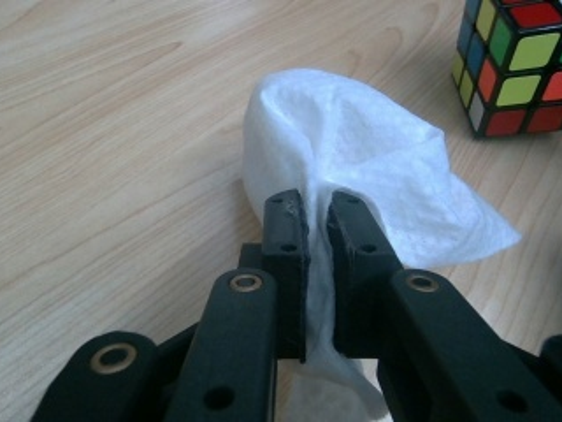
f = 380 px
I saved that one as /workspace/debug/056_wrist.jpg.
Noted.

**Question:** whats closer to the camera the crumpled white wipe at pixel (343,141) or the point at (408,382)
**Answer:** the point at (408,382)

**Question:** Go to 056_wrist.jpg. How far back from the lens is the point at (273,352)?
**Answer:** approx. 2 inches

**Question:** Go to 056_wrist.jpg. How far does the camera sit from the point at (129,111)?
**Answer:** approx. 6 inches

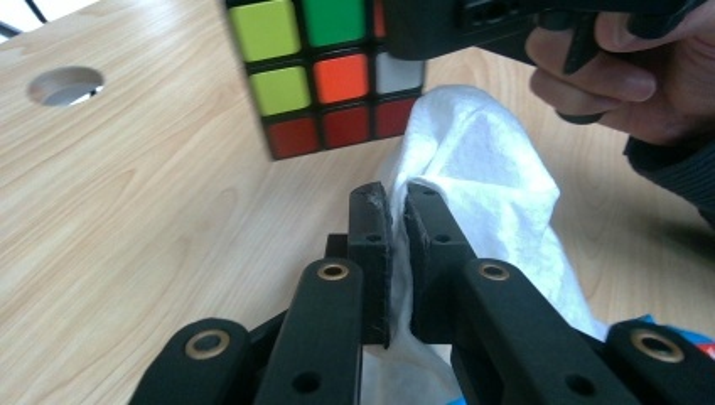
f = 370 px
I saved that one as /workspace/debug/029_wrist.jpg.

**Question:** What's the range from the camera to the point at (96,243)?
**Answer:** approx. 8 inches

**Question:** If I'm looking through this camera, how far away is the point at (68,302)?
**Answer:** approx. 7 inches

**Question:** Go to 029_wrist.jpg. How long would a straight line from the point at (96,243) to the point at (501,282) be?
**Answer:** approx. 8 inches

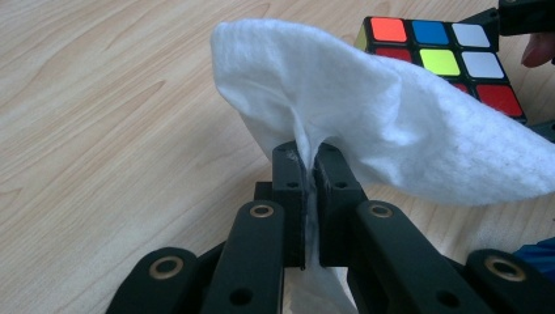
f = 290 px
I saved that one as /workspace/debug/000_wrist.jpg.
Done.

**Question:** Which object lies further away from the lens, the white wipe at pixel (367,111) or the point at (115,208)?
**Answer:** the point at (115,208)

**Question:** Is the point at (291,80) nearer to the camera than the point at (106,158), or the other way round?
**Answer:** the point at (291,80)

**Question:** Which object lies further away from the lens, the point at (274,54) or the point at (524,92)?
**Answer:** the point at (524,92)

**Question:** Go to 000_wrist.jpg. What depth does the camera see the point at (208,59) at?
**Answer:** approx. 7 inches

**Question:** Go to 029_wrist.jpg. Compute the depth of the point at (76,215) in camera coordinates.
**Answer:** approx. 8 inches

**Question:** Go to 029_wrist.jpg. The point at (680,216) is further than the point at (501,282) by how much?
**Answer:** approx. 8 inches

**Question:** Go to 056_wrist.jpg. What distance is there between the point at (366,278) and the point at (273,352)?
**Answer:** approx. 1 inch

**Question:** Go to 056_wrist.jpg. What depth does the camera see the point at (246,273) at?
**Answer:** approx. 3 inches

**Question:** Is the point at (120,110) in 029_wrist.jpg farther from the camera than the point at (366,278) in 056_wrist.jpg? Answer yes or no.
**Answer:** yes

